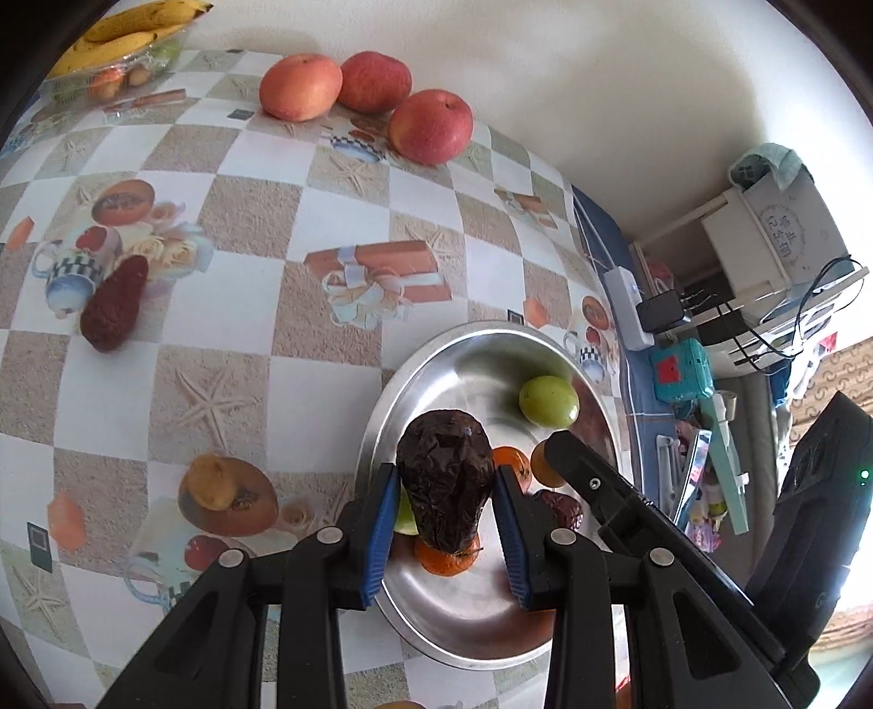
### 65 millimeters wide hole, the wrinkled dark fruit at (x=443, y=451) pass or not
Yes

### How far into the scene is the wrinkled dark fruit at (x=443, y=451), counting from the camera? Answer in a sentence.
It's 104 millimeters away.

